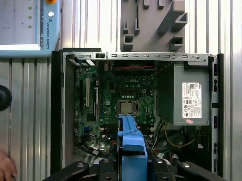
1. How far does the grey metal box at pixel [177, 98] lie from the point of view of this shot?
Relative to the camera, the grey metal box at pixel [177, 98] sits at a depth of 0.324 m.
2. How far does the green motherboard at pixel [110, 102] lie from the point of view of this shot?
Relative to the camera, the green motherboard at pixel [110, 102] sits at a depth of 0.461 m.
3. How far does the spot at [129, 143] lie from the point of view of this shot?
Relative to the camera, the spot at [129, 143] sits at a depth of 0.128 m.
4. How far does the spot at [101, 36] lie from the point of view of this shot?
Relative to the camera, the spot at [101, 36] sits at a depth of 0.476 m.
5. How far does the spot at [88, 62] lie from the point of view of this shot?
Relative to the camera, the spot at [88, 62] sits at a depth of 0.396 m.
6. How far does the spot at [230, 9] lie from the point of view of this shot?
Relative to the camera, the spot at [230, 9] sits at a depth of 0.490 m.
